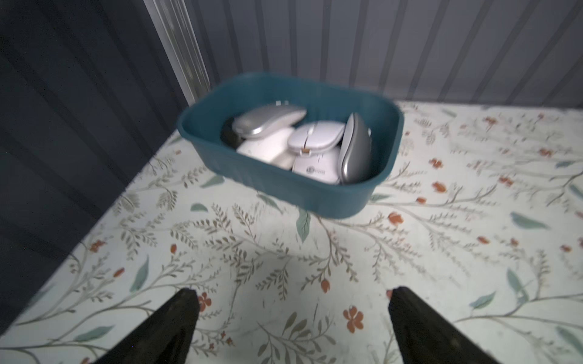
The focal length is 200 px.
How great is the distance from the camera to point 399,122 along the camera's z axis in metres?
0.22

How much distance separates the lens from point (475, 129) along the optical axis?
302 mm

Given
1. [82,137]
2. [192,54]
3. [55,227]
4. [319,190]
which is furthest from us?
[192,54]

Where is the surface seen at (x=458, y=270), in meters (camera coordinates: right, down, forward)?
(0.150, 0.075, 0.183)

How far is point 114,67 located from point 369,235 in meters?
0.40

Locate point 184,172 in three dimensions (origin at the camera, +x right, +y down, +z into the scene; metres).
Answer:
(-0.147, -0.011, 0.282)

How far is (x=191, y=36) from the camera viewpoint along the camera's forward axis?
0.38 meters

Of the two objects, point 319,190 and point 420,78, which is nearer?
point 319,190

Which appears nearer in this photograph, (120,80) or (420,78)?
(120,80)

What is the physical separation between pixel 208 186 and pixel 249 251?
10.7cm

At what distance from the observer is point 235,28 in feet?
1.20

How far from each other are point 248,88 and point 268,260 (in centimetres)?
24.2

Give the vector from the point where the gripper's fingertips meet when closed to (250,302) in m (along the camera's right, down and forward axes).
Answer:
(-0.035, 0.047, 0.081)

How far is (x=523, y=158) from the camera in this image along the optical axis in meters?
0.26

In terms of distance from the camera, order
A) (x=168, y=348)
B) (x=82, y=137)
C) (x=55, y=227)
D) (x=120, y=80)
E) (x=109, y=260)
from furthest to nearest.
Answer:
1. (x=120, y=80)
2. (x=82, y=137)
3. (x=55, y=227)
4. (x=109, y=260)
5. (x=168, y=348)

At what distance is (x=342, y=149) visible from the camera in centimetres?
22.4

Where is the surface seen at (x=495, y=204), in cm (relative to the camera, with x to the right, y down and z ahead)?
(22.4, 2.4, 22.3)

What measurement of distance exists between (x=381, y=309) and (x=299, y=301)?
67 mm

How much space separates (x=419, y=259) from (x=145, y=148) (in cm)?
41.8

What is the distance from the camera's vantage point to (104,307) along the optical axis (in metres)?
0.18

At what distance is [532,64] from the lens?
12.79 inches

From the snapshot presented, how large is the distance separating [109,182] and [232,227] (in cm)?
21.5

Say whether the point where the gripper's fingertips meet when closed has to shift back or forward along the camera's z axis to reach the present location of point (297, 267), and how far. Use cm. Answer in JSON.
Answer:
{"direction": "forward", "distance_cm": 9.7}

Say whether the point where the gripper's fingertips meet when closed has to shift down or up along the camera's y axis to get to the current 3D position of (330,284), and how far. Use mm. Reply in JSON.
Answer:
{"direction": "down", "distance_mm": 35}

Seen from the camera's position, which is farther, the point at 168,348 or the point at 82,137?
the point at 82,137

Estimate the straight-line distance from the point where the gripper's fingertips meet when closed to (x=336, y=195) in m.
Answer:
0.10

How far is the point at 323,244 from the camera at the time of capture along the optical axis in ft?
0.68
